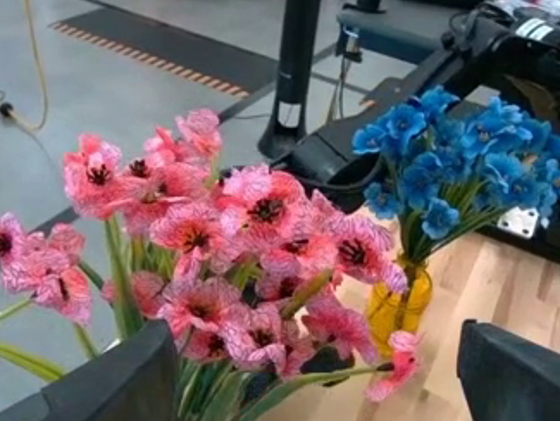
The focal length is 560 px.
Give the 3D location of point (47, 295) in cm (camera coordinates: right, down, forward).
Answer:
(-8.5, 3.1, 20.1)

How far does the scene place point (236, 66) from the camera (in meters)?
3.245

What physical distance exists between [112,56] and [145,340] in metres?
3.349

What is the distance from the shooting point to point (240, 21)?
3.809m

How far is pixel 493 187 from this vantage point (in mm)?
438

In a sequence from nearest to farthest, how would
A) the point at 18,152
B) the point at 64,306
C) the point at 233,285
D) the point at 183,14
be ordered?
the point at 64,306 < the point at 233,285 < the point at 18,152 < the point at 183,14

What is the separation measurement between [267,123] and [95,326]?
1.446 meters

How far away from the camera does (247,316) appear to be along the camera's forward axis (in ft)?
0.700

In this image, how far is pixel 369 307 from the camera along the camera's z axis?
0.632 m

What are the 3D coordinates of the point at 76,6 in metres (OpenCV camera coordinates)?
(-1.334, -1.333, 3.707)

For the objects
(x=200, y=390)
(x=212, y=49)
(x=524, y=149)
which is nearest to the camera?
(x=200, y=390)

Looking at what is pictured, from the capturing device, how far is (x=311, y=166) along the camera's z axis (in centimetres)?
48.7

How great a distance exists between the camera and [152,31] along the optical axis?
351.7cm

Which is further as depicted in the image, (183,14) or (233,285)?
(183,14)

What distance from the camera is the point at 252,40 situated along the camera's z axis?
3.570m

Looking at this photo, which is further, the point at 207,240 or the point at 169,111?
the point at 169,111

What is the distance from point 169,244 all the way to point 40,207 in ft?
6.733

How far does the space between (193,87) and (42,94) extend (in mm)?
755

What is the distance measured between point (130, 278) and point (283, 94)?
227.7cm

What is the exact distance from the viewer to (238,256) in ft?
0.693

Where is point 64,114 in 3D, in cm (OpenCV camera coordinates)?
(-101.4, -44.7, 263.4)

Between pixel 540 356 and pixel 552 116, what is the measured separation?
54.5 centimetres

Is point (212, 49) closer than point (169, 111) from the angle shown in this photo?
No
